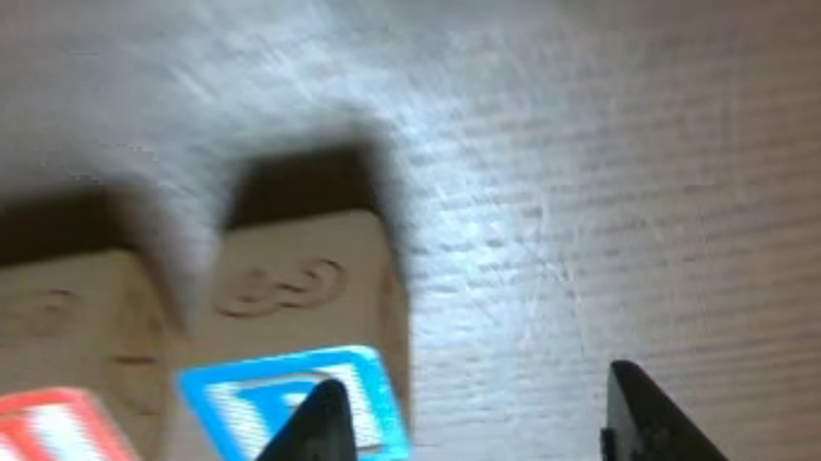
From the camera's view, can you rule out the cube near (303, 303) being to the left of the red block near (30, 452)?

Yes.

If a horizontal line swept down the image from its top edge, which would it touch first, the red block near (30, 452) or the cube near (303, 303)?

The cube.

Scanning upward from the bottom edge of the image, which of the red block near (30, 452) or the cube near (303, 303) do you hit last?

The cube.

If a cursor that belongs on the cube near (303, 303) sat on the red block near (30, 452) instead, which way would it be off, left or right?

Left.

